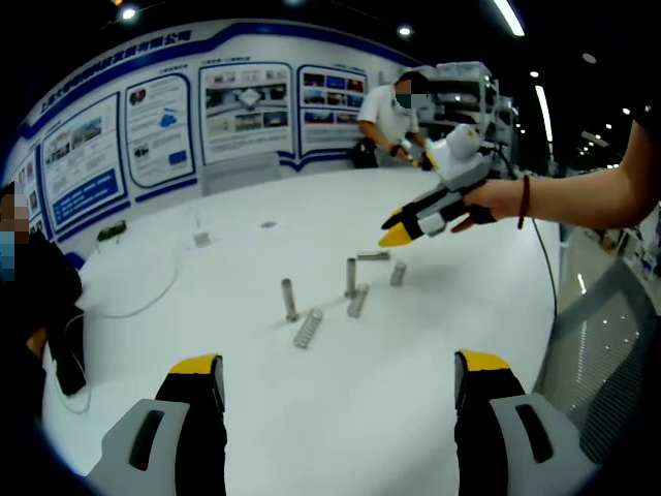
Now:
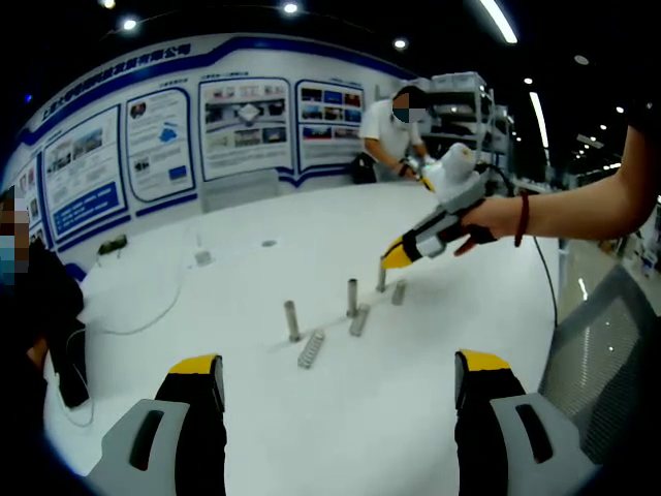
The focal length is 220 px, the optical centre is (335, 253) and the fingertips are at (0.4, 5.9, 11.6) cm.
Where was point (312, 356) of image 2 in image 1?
[309, 336]
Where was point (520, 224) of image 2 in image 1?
[521, 206]
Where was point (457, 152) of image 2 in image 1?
[462, 131]
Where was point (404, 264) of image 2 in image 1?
[404, 241]
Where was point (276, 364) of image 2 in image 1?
[273, 344]
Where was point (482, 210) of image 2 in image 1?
[484, 190]
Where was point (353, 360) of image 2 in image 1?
[351, 341]
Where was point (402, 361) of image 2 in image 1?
[400, 343]
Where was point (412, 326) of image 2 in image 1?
[411, 308]
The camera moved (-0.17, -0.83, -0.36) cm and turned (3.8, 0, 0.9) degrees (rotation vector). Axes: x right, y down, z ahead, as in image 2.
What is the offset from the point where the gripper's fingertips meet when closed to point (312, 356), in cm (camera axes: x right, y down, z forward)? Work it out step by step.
Same point in image 1: (309, 336)
Lens distortion: small
Without the rotation = (309, 336) rotated by (-3.8, 0, -0.9) degrees = (310, 354)
Parallax in x = 310 - 312 = -2 px, too small to triangulate
Depth: about 23.2 cm
Right of the camera: about -2.6 cm
Down from the camera: about 11.9 cm
From the fingertips = (right, down, depth) - fingertips = (-2.6, 11.9, 23.2) - (0.4, 5.9, 11.6) = (-3.0, 6.0, 11.6) cm
Between the fingers? no
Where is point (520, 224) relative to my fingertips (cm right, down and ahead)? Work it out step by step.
Same point in image 1: (521, 206)
Lens distortion: too large to triangulate
Depth: about 19.2 cm
Right of the camera: about 22.1 cm
Down from the camera: about -3.4 cm
From the fingertips = (right, down, depth) - fingertips = (22.1, -3.4, 19.2) - (0.4, 5.9, 11.6) = (21.7, -9.3, 7.6) cm
Between the fingers? no
